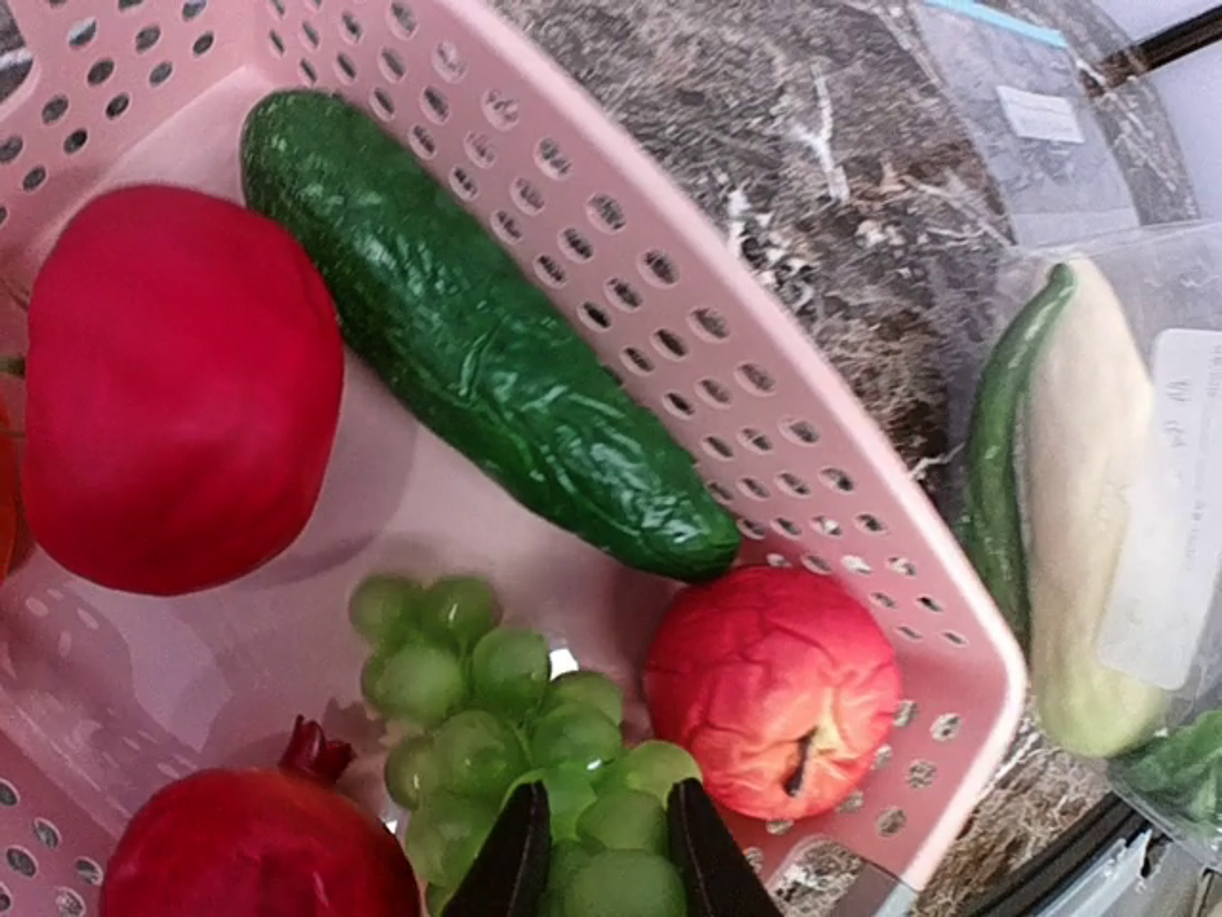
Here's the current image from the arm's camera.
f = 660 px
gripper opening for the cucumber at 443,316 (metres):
0.039
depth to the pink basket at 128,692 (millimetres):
135
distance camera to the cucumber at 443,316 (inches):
5.3
